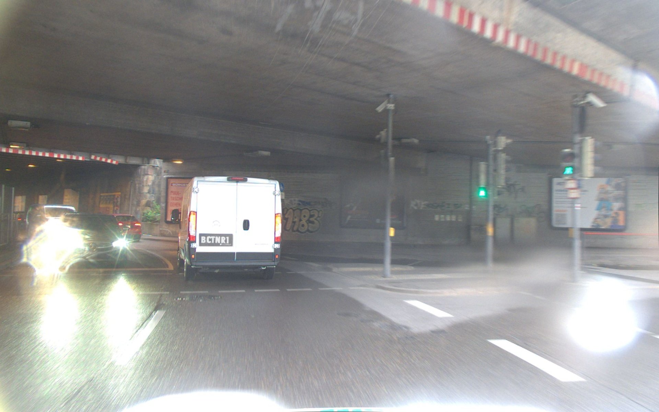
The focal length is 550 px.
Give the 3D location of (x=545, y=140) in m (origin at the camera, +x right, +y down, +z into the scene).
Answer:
(7.85, -2.21, 20.69)

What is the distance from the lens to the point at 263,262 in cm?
1158

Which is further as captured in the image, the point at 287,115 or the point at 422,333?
the point at 287,115

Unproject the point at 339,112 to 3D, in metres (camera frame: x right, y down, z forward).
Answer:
(0.15, -2.53, 16.35)

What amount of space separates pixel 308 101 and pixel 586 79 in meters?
6.87

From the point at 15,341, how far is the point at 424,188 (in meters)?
26.6

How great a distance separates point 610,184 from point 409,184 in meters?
10.6

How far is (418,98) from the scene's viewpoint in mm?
14062

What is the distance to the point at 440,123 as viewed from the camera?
17.5 meters

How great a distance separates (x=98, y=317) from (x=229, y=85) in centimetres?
708

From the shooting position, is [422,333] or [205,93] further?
[205,93]

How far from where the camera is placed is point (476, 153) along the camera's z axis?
85.0 feet

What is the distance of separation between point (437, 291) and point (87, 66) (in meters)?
8.70

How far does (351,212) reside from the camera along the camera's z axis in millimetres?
32286

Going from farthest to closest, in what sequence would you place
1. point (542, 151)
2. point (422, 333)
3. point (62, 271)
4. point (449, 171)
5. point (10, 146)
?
1. point (449, 171)
2. point (10, 146)
3. point (542, 151)
4. point (62, 271)
5. point (422, 333)

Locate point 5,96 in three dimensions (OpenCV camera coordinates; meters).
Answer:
(-10.51, -3.22, 17.67)

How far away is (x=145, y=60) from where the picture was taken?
1137 cm

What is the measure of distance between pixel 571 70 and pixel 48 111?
1616 centimetres

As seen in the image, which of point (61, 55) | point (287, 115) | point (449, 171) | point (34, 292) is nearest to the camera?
point (34, 292)

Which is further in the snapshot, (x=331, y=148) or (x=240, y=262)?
(x=331, y=148)

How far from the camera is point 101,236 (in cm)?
1512

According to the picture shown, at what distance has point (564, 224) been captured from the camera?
29678 millimetres

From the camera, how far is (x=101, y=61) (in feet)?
38.1
